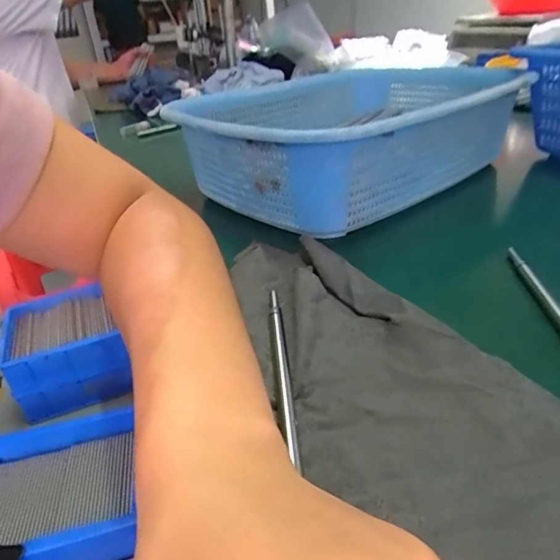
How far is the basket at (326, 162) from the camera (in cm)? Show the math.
Edge pixels: (184, 140), (538, 76)
Physical span ≈ 34.6 cm
Apparent span = √((538 - 184)² + (140 - 76)²) = 360 px
Focal length ≈ 460 px
Distance from the camera = focal length × physical span / apparent span = 460 × 34.6 / 360 = 44.2 cm
